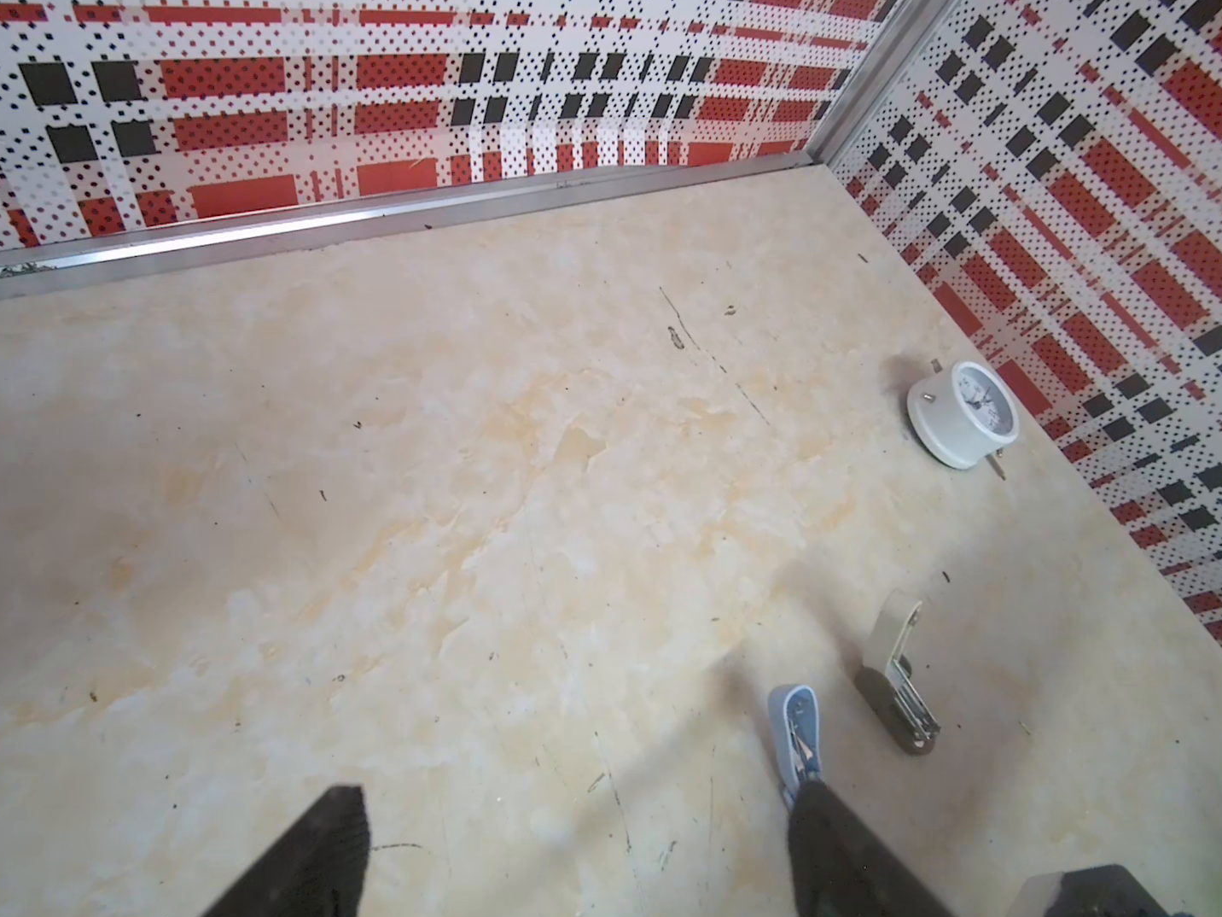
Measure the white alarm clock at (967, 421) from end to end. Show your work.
Physical size ≈ 7.8 cm
Edge pixels: (939, 372), (987, 454)
Apparent size = √((987 - 939)² + (454 - 372)²) = 95 px
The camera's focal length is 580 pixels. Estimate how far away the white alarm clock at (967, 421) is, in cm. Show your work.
Depth = focal length × physical size / apparent size = 580 × 7.8 / 95 = 47.6 cm
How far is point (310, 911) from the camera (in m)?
0.08
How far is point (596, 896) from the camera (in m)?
0.29
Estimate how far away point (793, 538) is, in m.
0.43
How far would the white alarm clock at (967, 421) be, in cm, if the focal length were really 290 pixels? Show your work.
Depth = focal length × physical size / apparent size = 290 × 7.8 / 95 = 23.8 cm
